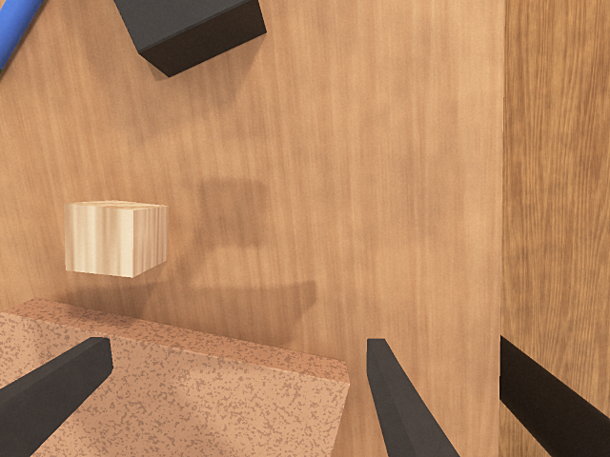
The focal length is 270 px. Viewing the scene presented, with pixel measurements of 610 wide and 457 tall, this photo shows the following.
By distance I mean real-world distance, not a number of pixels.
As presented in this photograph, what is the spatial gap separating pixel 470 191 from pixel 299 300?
0.135m

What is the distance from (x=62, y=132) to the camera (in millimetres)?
178

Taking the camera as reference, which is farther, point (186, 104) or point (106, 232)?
point (186, 104)

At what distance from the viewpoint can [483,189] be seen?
17.9 cm

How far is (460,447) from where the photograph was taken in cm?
20.7

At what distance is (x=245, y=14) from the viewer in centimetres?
14.4

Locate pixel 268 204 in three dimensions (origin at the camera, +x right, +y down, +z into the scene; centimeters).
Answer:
(-2.4, -1.6, 18.2)

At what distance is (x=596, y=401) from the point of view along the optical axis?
960 millimetres

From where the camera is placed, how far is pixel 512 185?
856 mm

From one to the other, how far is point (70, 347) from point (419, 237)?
23.6cm

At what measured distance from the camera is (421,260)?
0.612 ft

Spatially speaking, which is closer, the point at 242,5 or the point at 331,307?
the point at 242,5

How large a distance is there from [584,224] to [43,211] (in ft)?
4.150

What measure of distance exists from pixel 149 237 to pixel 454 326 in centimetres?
21.0

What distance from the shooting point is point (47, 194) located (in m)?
0.184

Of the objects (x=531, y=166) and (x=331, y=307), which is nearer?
(x=331, y=307)

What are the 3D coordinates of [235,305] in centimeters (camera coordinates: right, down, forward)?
(-4.9, 5.4, 19.3)
